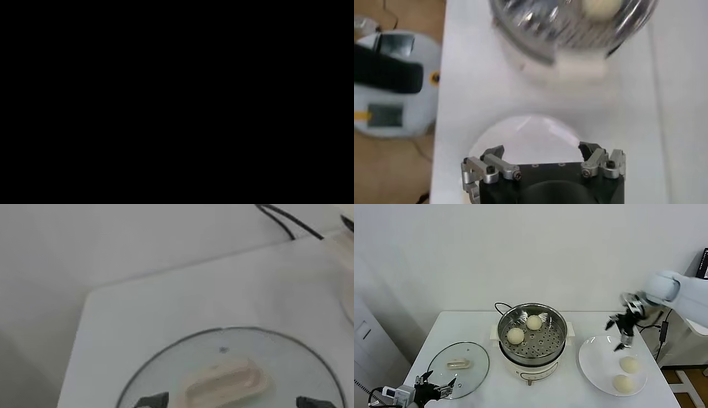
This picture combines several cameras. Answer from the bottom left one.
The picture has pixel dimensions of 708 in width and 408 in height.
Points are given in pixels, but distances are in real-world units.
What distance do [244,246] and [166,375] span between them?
369 mm

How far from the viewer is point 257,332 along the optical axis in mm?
460

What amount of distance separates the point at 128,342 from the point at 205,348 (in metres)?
0.13

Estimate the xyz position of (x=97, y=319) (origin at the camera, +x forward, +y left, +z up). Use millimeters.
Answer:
(605, 143, -26)

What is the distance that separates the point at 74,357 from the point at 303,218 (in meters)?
0.53

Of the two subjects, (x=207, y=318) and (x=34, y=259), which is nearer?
(x=207, y=318)

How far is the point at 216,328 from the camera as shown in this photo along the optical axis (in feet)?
1.61

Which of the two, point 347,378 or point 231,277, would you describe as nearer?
point 347,378

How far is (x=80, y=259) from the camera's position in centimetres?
66.5

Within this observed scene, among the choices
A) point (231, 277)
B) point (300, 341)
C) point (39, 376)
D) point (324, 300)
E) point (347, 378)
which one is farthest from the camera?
point (39, 376)

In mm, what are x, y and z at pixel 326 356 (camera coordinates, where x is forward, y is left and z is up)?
(394, -196, -65)

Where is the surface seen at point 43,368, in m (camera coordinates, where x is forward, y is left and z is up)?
(0.783, 0.311, -0.149)

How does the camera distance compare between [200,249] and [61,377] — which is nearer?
[200,249]

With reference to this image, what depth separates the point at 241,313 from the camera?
51.3 cm

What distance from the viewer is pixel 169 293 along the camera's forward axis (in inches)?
24.41

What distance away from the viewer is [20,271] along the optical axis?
666mm

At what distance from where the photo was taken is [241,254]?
682 mm

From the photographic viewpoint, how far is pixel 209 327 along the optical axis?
1.656 feet

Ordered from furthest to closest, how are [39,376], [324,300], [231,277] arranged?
1. [39,376]
2. [231,277]
3. [324,300]

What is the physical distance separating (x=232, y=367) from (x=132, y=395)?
0.494 ft

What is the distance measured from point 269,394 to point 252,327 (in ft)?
0.42

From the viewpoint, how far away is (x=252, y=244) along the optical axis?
68.4 cm

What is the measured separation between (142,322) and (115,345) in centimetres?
6.3
